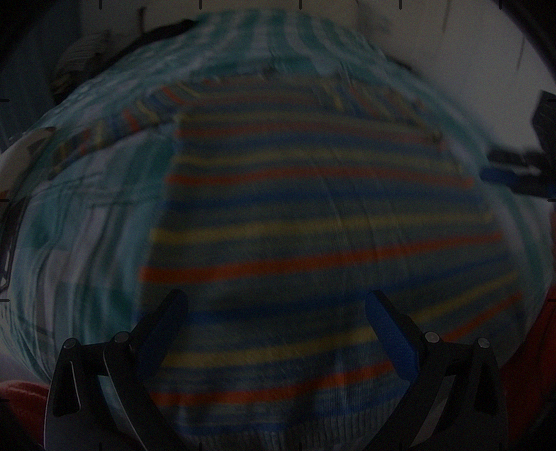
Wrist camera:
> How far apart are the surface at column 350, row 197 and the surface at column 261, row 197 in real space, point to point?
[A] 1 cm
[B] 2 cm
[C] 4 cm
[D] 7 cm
D
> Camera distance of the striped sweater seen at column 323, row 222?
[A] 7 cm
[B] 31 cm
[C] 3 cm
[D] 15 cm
D
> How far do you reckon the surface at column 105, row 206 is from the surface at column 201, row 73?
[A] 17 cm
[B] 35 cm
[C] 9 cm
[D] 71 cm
B
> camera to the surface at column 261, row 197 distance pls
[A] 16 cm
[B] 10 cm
A
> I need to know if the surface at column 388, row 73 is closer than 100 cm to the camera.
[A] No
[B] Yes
B
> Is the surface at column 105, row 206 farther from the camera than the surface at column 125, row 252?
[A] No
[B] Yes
B
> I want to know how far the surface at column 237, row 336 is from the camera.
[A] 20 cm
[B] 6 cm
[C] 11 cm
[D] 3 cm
C
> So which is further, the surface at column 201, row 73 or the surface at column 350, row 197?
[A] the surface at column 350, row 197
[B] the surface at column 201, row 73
B
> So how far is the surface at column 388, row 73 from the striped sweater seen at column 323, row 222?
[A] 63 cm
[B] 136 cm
A
